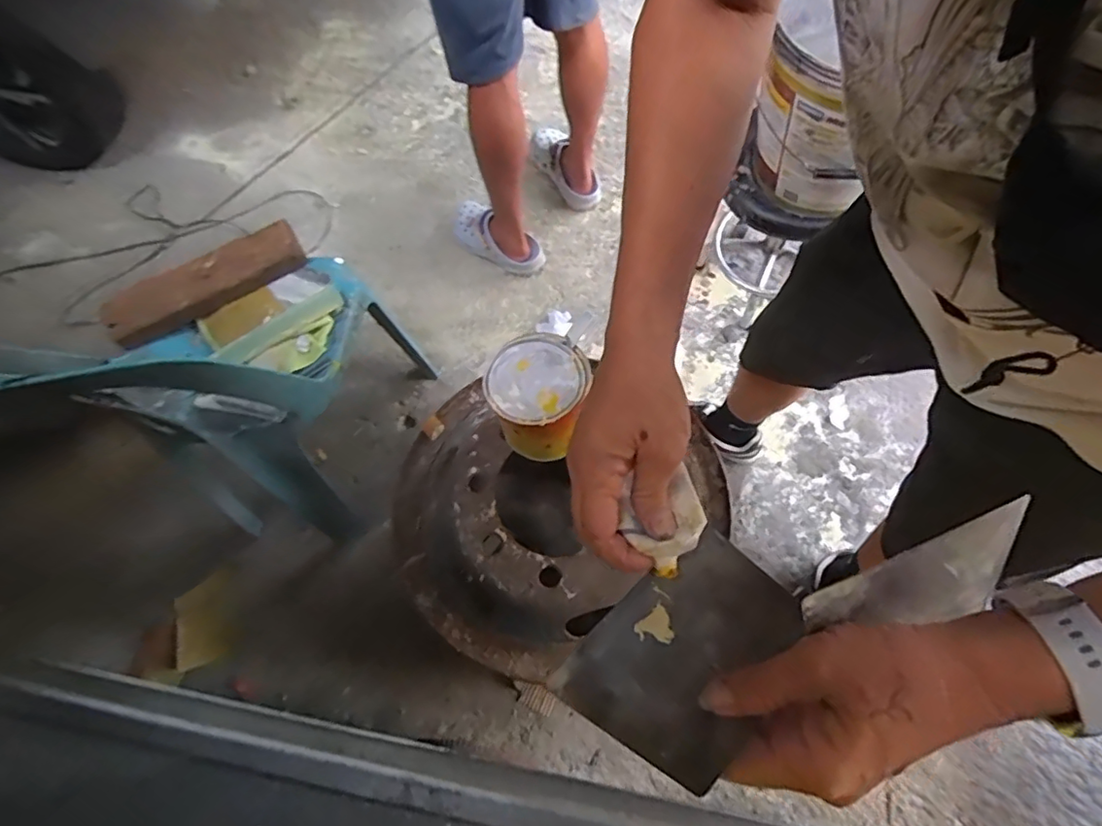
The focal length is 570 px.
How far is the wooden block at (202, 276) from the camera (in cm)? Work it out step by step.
Opposite edges: (105, 327), (298, 239)
True size ≈ 37.9 cm
Size in pixels = √((298 − 105)² + (327 − 239)²) = 212 px
Distance from the camera = focal length × true size ÷ size in pixels = 570 × 37.9 ÷ 212 = 101.9 cm
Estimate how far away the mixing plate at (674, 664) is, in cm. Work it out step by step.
Opposite edges: (762, 569), (621, 744)
True size ≈ 12.9 cm
Size in pixels = √((762 − 621)² + (744 − 569)²) = 225 px
Distance from the camera = focal length × true size ÷ size in pixels = 570 × 12.9 ÷ 225 = 32.7 cm
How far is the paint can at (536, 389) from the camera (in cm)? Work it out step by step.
Opposite edges: (538, 332), (538, 462)
True size ≈ 21.3 cm
Size in pixels = 462 − 332 = 130 px
Distance from the camera = focal length × true size ÷ size in pixels = 570 × 21.3 ÷ 130 = 93.4 cm
